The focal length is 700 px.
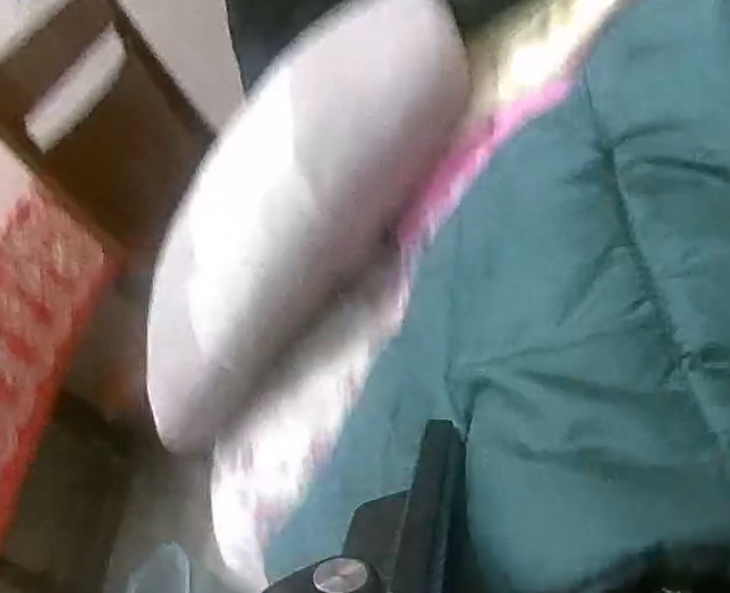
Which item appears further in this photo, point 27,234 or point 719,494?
point 27,234

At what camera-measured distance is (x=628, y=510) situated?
0.075 meters

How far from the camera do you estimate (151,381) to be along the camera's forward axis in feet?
1.949

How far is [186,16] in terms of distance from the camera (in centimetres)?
124.6

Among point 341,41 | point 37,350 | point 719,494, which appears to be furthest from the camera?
point 37,350

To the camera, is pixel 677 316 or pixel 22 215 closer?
pixel 677 316

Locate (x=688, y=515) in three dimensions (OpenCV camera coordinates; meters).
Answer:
(0.036, 0.025, 0.070)

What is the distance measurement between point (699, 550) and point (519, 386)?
0.040 m

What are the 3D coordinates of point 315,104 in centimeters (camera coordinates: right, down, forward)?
(-4.1, -14.7, 52.9)

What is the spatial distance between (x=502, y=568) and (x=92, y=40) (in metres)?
1.100

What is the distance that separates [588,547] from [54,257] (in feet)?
5.274

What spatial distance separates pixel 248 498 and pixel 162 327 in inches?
7.27

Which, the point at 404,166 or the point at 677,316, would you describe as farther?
the point at 404,166

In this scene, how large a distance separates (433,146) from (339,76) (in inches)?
4.36

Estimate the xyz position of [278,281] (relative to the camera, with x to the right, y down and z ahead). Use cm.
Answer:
(-6.2, -1.0, 49.9)

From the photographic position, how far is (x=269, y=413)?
52.0 centimetres

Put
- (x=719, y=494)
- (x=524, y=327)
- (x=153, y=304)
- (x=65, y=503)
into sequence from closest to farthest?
1. (x=719, y=494)
2. (x=524, y=327)
3. (x=153, y=304)
4. (x=65, y=503)

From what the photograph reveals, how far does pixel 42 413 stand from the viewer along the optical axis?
1340 mm

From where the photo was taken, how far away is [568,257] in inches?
4.41

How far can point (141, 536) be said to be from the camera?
5.341ft

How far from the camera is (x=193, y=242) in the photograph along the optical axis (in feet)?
2.051

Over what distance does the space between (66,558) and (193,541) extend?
0.368m

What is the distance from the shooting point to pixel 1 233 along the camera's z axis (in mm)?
1424
